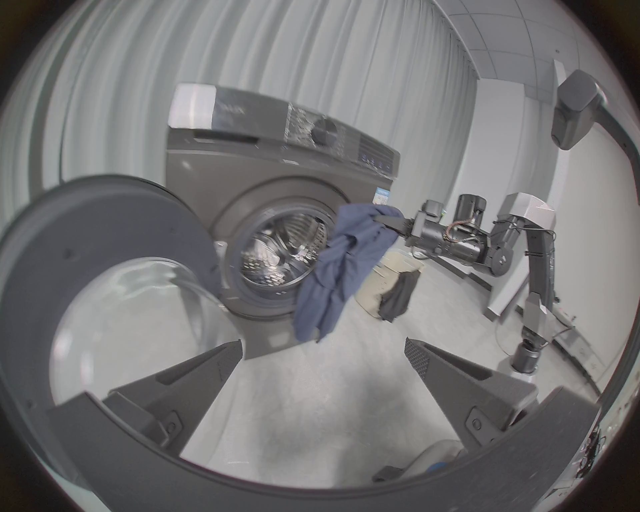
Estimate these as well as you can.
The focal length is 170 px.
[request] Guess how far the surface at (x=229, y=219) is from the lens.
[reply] About 332 mm.
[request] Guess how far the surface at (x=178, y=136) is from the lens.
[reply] About 200 mm.
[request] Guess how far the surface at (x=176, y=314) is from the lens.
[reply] About 203 mm.
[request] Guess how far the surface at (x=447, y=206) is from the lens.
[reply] About 2031 mm.
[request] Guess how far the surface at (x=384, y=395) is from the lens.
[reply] About 579 mm.
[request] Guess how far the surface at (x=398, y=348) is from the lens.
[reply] About 821 mm.
